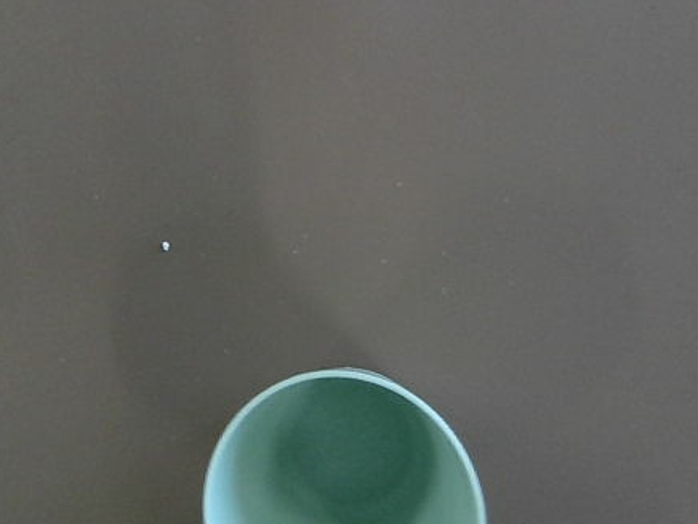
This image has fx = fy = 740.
For this image, determine the depth of pixel x=68, y=425. In centimetres, please.
Answer: 29.2 cm
Pixel x=439, y=146 — depth? In centimetres, please.
Answer: 28.8 cm
52 cm — is pixel x=501, y=47 closer than that to the camera? Return a boolean.
Answer: true
How far does pixel x=63, y=358 lie from the point of view of this shot? In centimetres, please.
Answer: 29.3 cm
From where this photo was taken, how far away is pixel x=521, y=468? In centimetres, please.
Answer: 28.6 cm
How far is pixel x=292, y=52 from me, looking through this camera? In centimetres, please.
Answer: 29.1 cm
What's the camera depth reading for pixel x=85, y=103? In centimetres, please.
Answer: 29.3 cm
